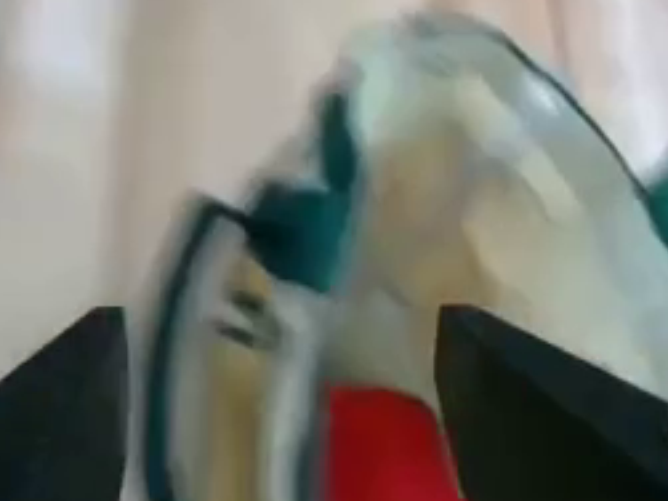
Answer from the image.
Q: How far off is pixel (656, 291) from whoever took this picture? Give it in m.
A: 0.248
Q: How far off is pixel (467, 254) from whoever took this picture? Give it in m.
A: 0.270
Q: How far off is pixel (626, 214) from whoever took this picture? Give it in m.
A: 0.258
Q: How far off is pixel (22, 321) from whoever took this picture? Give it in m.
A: 0.331
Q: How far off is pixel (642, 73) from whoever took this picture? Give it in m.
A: 0.452
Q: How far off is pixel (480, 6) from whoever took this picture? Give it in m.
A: 0.446
